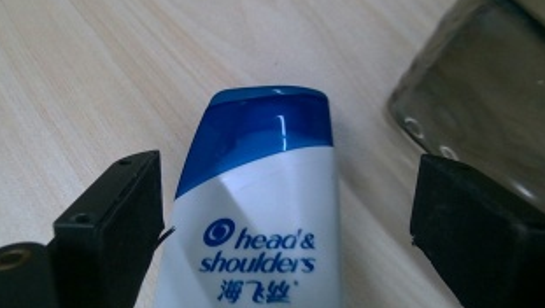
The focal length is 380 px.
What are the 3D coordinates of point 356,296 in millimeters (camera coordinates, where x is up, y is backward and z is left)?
(-51, -139, -30)

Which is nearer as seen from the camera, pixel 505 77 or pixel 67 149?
pixel 505 77

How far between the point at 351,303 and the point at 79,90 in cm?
13.8

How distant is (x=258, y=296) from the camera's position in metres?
0.10

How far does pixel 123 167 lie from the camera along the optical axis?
8.7 centimetres

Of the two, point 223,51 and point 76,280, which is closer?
point 76,280

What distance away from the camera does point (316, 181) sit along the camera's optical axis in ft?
0.38

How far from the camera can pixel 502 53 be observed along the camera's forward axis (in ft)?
0.30

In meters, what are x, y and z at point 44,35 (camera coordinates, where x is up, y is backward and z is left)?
(0.054, -0.165, 0.103)

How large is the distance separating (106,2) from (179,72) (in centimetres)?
5.2

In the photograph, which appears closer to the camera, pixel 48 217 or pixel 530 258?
pixel 530 258

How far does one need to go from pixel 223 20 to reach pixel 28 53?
0.09 meters

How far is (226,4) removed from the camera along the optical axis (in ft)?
0.56

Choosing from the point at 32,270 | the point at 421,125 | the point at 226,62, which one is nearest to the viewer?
the point at 32,270

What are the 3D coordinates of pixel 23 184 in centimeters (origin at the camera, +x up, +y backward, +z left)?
(-1.2, -14.7, 10.0)

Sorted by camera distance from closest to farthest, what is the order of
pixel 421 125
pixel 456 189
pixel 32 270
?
1. pixel 32 270
2. pixel 456 189
3. pixel 421 125

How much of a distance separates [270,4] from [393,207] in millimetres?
102

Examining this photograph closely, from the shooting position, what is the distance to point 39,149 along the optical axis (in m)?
0.15

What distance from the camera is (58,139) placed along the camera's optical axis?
0.15 m

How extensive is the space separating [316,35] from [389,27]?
32 millimetres

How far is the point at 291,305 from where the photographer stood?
0.10 meters

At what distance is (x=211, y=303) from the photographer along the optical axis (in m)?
0.10

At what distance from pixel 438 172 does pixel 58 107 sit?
14.7 cm
